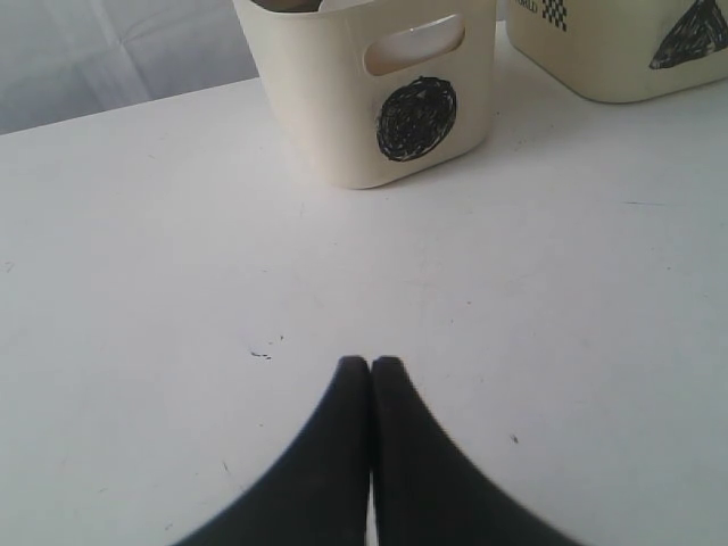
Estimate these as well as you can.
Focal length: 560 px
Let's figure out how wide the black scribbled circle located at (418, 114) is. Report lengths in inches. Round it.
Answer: My estimate is 3 inches.
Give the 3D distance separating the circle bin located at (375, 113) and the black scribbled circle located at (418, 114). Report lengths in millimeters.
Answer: Roughly 36 millimeters in a straight line.
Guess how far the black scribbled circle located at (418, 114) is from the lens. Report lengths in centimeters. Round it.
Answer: Depth: 43 centimeters.
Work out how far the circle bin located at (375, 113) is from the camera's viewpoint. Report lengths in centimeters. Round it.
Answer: 41 centimeters from the camera.
